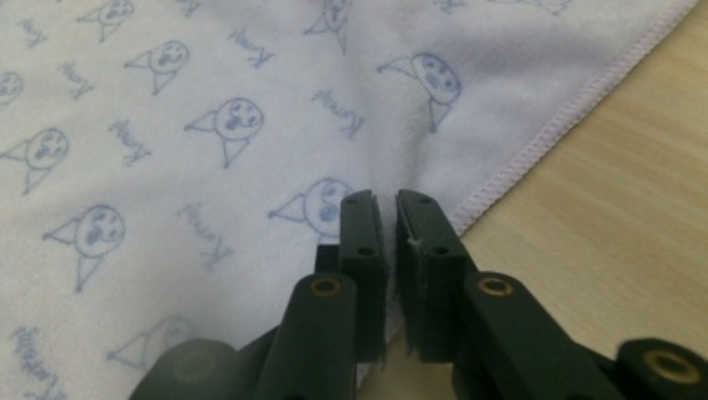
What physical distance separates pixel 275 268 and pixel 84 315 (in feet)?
0.216

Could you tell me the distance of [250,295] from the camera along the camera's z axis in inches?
4.61

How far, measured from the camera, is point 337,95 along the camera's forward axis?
154 mm

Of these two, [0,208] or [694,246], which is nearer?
[694,246]

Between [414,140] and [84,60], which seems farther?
[84,60]

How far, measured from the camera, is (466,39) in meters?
0.139

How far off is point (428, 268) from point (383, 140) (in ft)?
0.193

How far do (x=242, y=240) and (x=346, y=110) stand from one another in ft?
0.197

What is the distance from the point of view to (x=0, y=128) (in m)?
0.187

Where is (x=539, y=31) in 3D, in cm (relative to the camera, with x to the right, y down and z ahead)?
(6.2, -5.6, 13.2)

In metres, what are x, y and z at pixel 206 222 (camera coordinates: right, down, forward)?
(-0.051, 0.008, 0.137)

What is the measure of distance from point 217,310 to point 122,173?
7.9cm

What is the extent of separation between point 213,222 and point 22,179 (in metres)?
0.103

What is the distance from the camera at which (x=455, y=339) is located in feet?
0.248

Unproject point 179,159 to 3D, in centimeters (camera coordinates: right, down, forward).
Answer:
(-7.0, -1.6, 15.7)

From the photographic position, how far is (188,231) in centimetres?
13.7

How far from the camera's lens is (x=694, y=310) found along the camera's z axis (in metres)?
0.111

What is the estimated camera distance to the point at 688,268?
11.6 centimetres

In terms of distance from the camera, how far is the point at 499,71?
13.6cm

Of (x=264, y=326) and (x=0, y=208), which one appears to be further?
(x=0, y=208)

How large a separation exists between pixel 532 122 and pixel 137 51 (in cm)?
18.2
